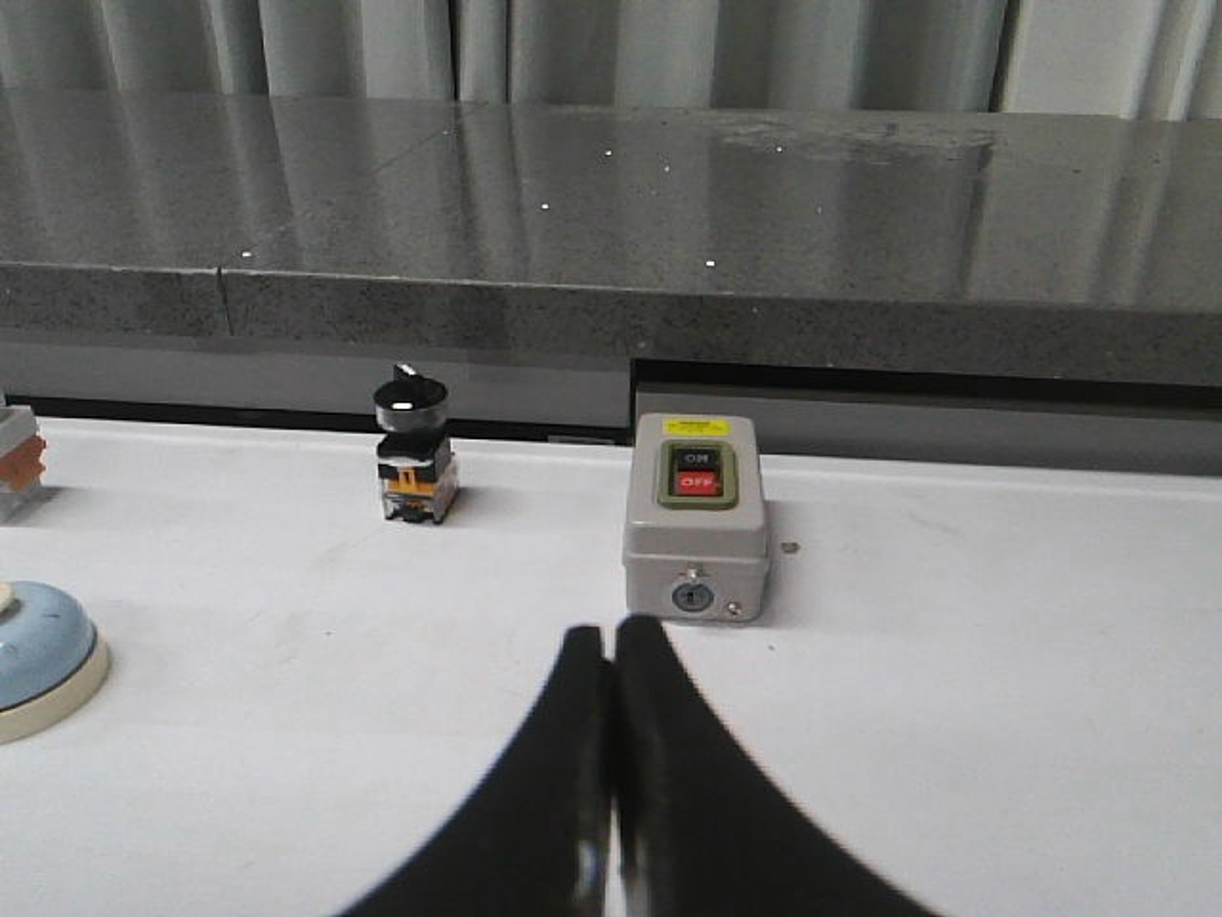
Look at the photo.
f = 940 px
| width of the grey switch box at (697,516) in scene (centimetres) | 5.6 |
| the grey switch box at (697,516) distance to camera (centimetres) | 38.3 |
